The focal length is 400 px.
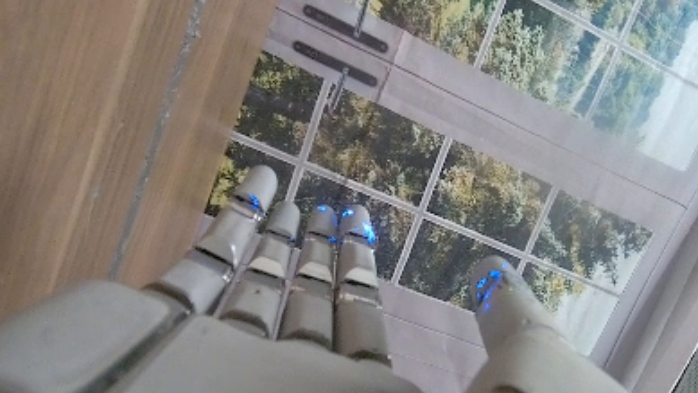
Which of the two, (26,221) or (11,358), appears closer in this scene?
(11,358)

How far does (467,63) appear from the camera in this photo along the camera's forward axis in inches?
23.50

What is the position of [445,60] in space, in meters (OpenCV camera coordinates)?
(0.141, -0.178, 0.594)

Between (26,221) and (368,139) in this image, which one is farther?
(368,139)

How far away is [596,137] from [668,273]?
0.864 feet

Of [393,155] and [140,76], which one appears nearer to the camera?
[140,76]

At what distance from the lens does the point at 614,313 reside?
0.653m

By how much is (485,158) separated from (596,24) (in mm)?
238

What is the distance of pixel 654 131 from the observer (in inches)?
24.44

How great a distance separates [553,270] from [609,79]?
28.3cm

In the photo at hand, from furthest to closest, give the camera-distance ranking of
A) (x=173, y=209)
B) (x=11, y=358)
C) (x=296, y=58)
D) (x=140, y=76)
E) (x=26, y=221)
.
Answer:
(x=296, y=58) → (x=173, y=209) → (x=140, y=76) → (x=26, y=221) → (x=11, y=358)

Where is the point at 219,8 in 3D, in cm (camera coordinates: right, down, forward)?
(-10.9, -14.7, 37.1)

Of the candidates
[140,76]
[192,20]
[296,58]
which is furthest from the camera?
[296,58]

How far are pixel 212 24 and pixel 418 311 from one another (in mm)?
465

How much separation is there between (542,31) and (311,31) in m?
0.334

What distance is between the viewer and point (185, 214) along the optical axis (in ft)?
1.629

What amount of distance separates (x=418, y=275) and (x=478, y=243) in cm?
10.6

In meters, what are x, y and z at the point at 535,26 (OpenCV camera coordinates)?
(0.272, -0.225, 0.597)

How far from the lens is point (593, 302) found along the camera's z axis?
0.650 metres

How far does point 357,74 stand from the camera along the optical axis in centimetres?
58.8

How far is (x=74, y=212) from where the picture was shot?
25.3 centimetres

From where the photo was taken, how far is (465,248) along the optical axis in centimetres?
62.7

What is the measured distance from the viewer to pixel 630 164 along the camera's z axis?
62.5cm
